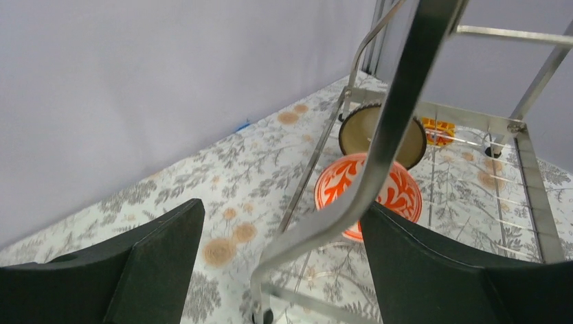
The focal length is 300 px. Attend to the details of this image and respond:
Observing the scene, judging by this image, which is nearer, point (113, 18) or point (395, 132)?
point (395, 132)

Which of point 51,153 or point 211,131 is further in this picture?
point 211,131

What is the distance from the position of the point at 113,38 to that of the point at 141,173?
0.666 ft

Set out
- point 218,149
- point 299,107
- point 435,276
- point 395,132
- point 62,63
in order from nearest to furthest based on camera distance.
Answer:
1. point 435,276
2. point 395,132
3. point 62,63
4. point 218,149
5. point 299,107

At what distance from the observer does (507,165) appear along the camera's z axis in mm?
486

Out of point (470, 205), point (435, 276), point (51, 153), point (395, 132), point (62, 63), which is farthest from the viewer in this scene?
point (470, 205)

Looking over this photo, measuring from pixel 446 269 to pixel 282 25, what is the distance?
0.494 m

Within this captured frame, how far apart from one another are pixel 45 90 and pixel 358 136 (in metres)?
0.375

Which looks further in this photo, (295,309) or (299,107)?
(299,107)

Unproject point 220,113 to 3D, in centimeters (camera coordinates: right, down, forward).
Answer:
(-11.3, -8.2, 50.2)

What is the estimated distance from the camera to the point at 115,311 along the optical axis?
72 mm

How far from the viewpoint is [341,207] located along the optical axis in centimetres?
13.6

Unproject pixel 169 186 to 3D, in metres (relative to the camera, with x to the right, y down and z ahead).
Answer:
(-0.178, 0.037, 0.448)

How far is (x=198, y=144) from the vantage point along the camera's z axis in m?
0.504

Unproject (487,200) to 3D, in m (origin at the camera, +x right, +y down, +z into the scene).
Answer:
(0.299, 0.058, 0.435)

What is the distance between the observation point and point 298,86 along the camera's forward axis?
601mm

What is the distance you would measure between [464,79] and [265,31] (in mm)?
415

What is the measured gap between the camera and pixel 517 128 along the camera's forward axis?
0.454 metres

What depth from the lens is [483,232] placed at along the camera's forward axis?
39.7 centimetres

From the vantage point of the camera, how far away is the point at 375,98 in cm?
54.4

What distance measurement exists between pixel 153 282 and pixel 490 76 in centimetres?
66.4

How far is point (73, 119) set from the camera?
350 mm

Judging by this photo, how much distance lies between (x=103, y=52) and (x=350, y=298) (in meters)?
0.397
